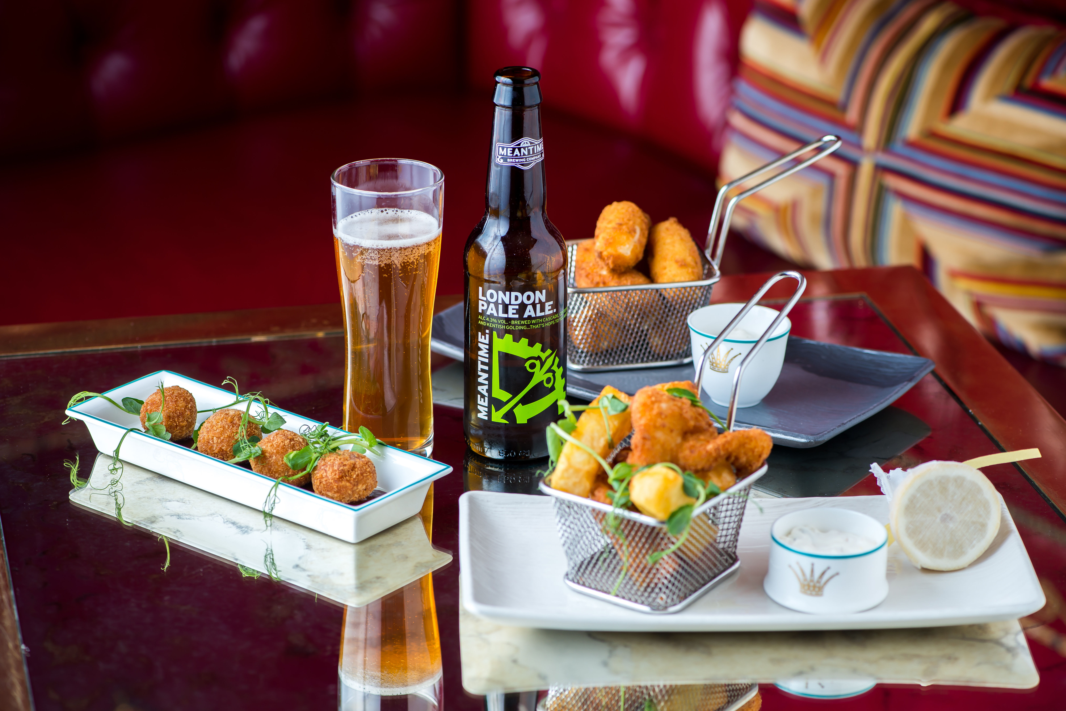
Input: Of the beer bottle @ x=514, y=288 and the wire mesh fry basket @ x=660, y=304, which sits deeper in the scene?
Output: The wire mesh fry basket.
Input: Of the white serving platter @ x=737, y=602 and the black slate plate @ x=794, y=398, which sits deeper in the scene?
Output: The black slate plate.
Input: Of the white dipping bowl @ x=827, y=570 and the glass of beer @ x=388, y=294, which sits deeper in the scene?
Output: The glass of beer.
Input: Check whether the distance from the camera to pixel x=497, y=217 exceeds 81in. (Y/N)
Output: N.
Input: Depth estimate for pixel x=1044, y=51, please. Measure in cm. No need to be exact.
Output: 139cm.
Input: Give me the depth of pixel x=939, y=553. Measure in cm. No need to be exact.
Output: 89cm.
